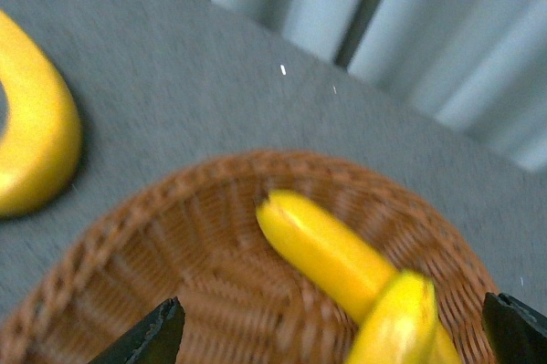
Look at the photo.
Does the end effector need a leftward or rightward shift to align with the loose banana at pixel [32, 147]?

left

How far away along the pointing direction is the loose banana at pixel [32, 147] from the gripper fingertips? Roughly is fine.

approximately 14cm

